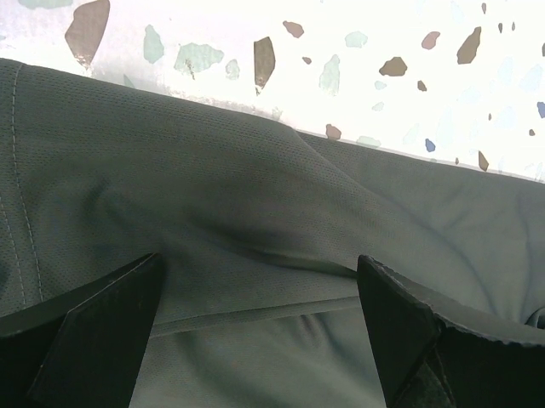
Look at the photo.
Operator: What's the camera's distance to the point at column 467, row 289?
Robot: About 24.8 cm
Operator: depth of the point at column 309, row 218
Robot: About 17.1 cm
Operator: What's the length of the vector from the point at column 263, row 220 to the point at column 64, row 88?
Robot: About 9.6 cm
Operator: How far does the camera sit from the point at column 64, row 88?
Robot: About 11.7 cm
